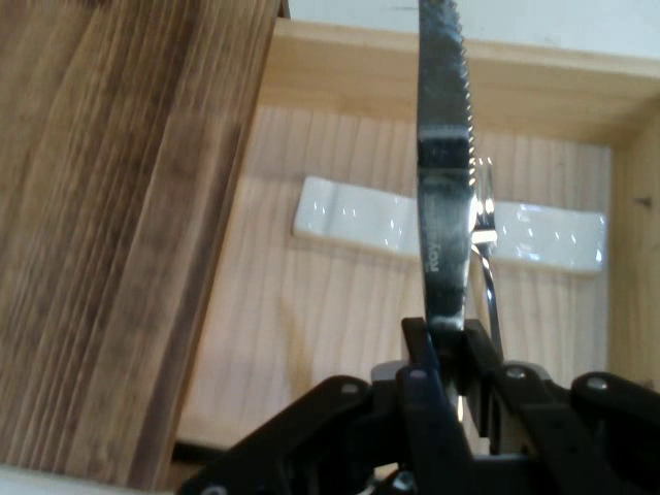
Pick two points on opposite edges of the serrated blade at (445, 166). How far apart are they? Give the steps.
Real size ≈ 1.4 cm
Endpoints: (418, 166), (473, 166)
Apparent size = 473 − 418 = 55 px
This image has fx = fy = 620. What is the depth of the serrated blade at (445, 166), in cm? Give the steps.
Depth = focal length × real size / apparent size = 620 × 1.4 / 55 = 15.8 cm
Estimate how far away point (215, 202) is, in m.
0.375
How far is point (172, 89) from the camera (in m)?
0.406
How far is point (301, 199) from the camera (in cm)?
48.6
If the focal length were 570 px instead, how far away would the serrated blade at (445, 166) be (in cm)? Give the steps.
Depth = focal length × real size / apparent size = 570 × 1.4 / 55 = 14.5 cm
